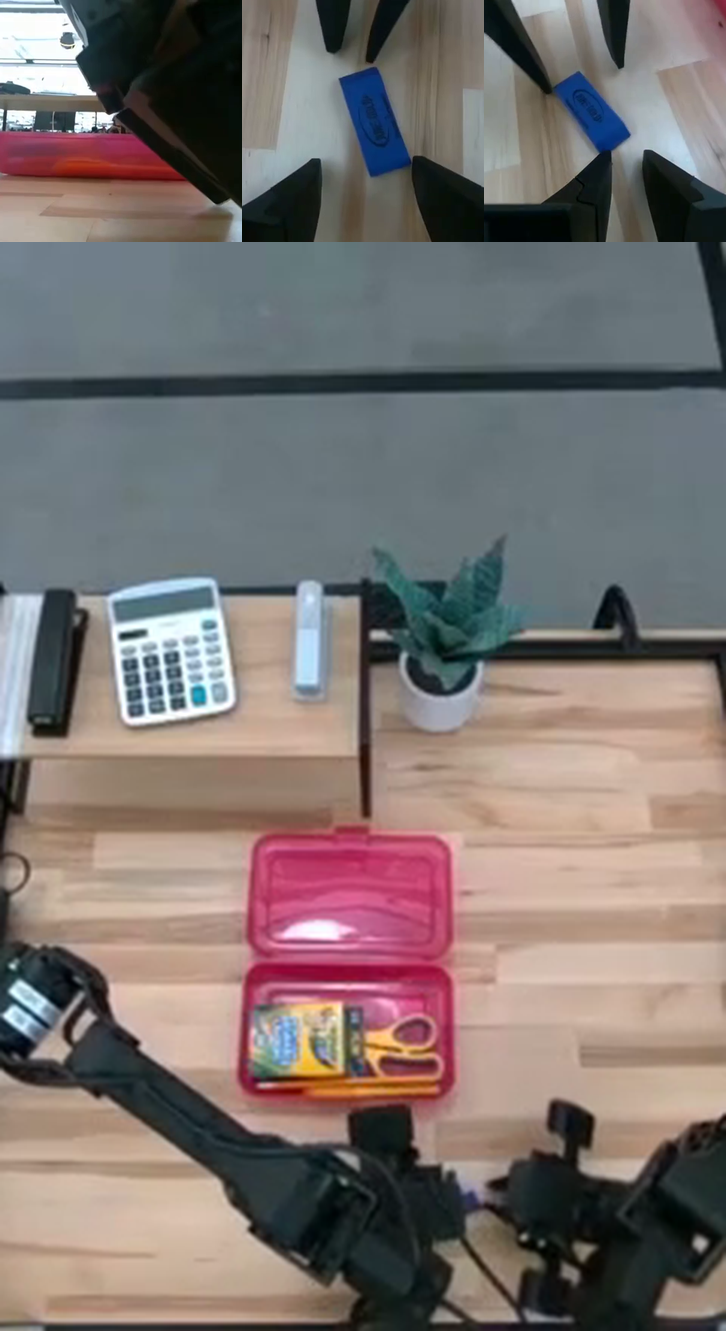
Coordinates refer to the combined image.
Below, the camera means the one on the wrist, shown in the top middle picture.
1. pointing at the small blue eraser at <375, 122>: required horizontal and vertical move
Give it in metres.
right: 0.004 and up: 0.019
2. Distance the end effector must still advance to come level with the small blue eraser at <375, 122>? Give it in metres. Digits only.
0.009
